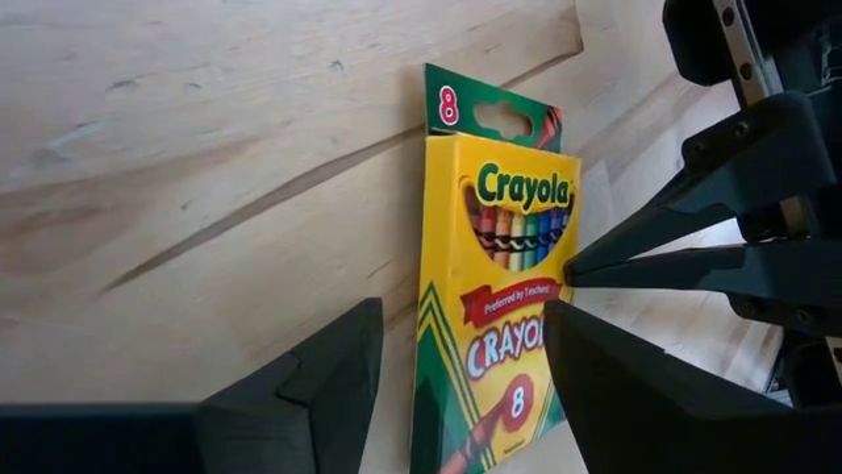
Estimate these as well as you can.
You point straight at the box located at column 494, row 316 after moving 1 cm to the right and 1 cm down.
